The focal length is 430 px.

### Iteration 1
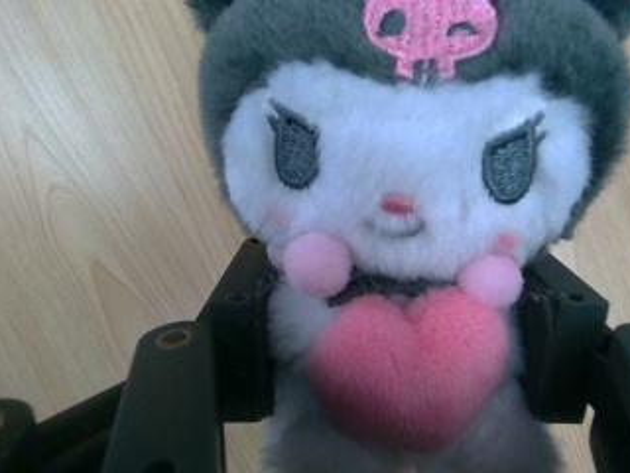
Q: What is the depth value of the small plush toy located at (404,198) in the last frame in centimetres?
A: 6.8 centimeters

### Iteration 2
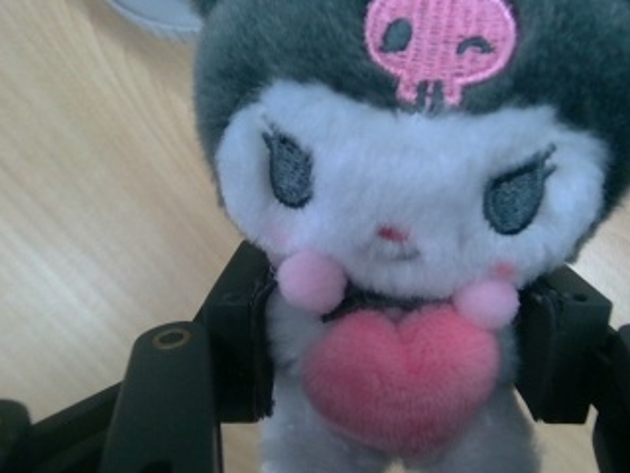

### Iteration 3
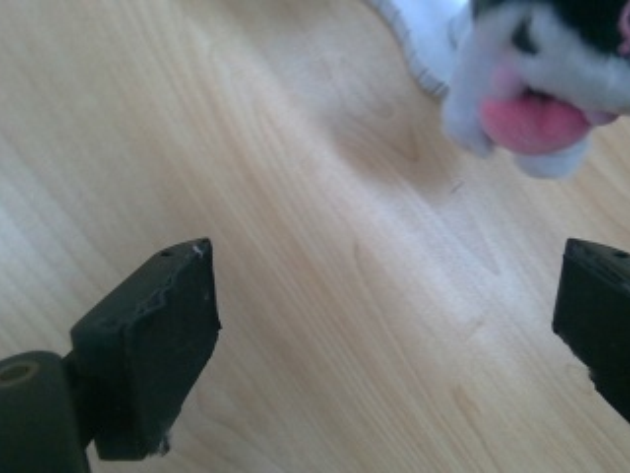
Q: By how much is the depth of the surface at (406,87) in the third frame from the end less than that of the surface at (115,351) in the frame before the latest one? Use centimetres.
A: 19.2 centimeters
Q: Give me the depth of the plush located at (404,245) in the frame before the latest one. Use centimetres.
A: 7.0 centimeters
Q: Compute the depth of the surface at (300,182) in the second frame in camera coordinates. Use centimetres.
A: 7.0 centimeters
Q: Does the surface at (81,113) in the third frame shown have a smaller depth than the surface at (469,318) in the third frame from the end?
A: no
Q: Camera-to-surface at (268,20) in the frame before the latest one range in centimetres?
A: 6.3 centimeters
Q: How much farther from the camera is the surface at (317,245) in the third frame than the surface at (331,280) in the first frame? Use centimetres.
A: 14.2 centimeters
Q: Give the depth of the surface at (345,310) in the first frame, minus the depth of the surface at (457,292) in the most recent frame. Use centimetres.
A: -14.0 centimeters
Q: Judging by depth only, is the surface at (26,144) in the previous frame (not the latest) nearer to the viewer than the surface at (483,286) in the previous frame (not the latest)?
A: no
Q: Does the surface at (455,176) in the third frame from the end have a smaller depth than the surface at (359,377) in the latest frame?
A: yes
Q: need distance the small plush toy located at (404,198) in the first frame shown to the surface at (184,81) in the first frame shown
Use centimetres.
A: 17.7 centimeters
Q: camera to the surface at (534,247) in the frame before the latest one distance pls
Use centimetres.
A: 6.9 centimeters
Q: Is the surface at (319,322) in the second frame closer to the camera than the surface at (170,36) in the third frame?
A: yes
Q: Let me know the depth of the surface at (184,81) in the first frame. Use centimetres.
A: 21.2 centimeters
